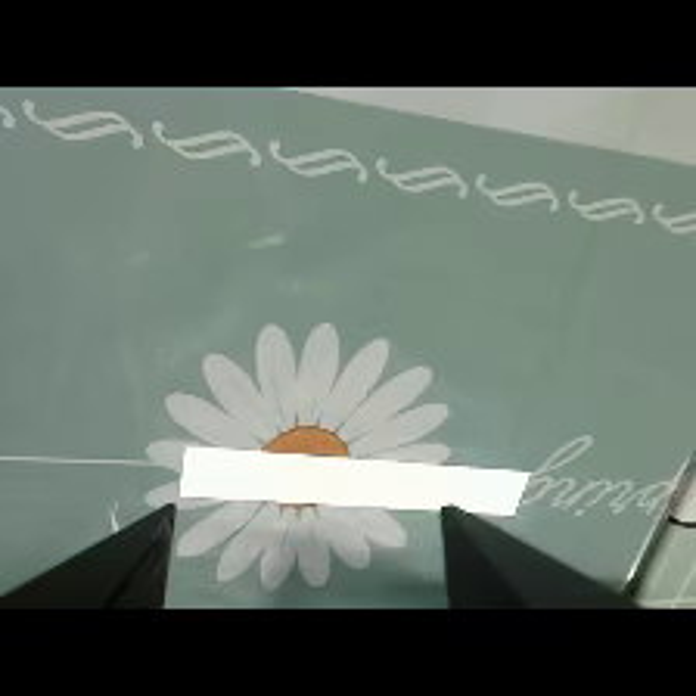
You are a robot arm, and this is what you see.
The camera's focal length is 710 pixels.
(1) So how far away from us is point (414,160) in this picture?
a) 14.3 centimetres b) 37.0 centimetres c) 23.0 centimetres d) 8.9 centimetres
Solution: c)
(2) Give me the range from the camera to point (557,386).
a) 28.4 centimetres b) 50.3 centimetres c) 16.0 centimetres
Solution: a)
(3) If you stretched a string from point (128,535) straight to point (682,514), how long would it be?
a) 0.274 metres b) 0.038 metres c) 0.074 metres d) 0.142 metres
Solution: a)
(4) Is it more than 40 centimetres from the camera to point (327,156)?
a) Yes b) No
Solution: b)
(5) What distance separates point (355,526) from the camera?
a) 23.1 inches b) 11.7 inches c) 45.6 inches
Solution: b)
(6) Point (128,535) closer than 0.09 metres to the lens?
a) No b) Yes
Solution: a)
